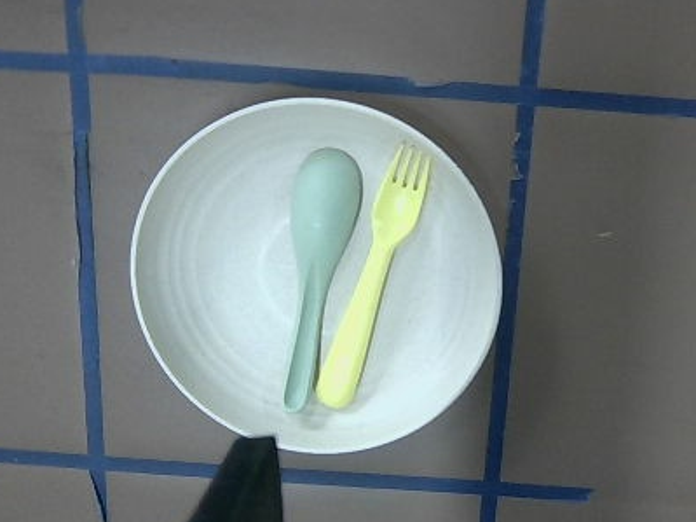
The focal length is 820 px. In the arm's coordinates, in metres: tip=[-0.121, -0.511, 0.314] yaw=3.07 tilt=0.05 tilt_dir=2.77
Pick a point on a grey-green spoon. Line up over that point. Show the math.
Grey-green spoon: at (328, 180)
Where the gripper would land: (471, 206)
Error right in the image ~ -0.076 m
Error up in the image ~ 0.018 m
Image right, in the arm's axes = (cos(yaw), sin(yaw)) = (cos(3.07), sin(3.07)) = (-0.997, 0.072)
Image up, in the arm's axes = (-sin(yaw), cos(yaw)) = (-0.072, -0.997)
Move = error right * image right + error up * image up = -0.076 * (-0.997, 0.072) + 0.018 * (-0.072, -0.997) = (0.074, -0.023) m
Target = tip + move = (-0.121, -0.511) + (0.074, -0.023) = (-0.047, -0.534) m
Length of the move = sqrt(0.074**2 + (-0.023)**2) = 0.077 m
Already lined up (within 0.02 m)? 0.077 >= 0.02, so no
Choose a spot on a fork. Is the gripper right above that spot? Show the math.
Fork: at (398, 205)
Where the gripper would land: (471, 206)
Error right in the image ~ -0.040 m
Error up in the image ~ 0.003 m
Image right, in the arm's axes = (cos(yaw), sin(yaw)) = (cos(3.07), sin(3.07)) = (-0.997, 0.072)
Image up, in the arm's axes = (-sin(yaw), cos(yaw)) = (-0.072, -0.997)
Move = error right * image right + error up * image up = -0.040 * (-0.997, 0.072) + 0.003 * (-0.072, -0.997) = (0.040, -0.006) m
Target = tip + move = (-0.121, -0.511) + (0.040, -0.006) = (-0.081, -0.517) m
Length of the move = sqrt(0.040**2 + (-0.006)**2) = 0.040 m
Lined up (within 0.02 m)? 0.040 >= 0.02, so no
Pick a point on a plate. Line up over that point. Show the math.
Plate: at (215, 280)
Where the gripper would land: (471, 206)
Error right in the image ~ -0.146 m
Error up in the image ~ -0.040 m
Image right, in the arm's axes = (cos(yaw), sin(yaw)) = (cos(3.07), sin(3.07)) = (-0.997, 0.072)
Image up, in the arm's axes = (-sin(yaw), cos(yaw)) = (-0.072, -0.997)
Move = error right * image right + error up * image up = -0.146 * (-0.997, 0.072) + (-0.040) * (-0.072, -0.997) = (0.148, 0.029) m
Target = tip + move = (-0.121, -0.511) + (0.148, 0.029) = (0.027, -0.482) m
Length of the move = sqrt(0.148**2 + 0.029**2) = 0.151 m
Already lined up (within 0.02 m)? 0.151 >= 0.02, so no
